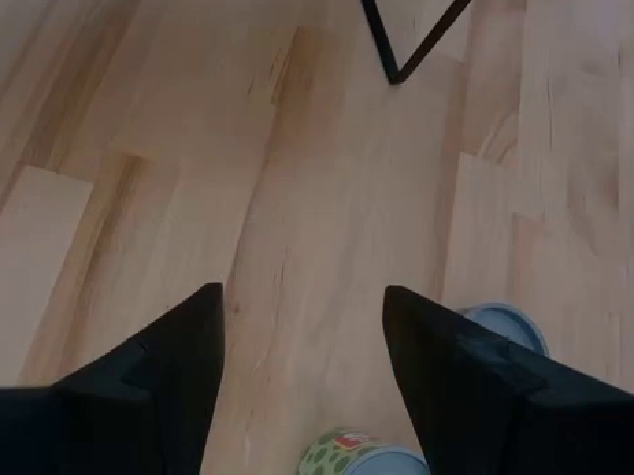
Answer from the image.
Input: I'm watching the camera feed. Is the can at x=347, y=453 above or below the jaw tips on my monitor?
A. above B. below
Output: B
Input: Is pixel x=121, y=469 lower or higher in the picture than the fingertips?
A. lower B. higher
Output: A
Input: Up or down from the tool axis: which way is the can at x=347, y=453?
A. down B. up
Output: A
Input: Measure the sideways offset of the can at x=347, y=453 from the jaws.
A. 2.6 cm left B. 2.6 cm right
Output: B
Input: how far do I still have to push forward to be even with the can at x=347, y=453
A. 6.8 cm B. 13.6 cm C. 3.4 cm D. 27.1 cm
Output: A
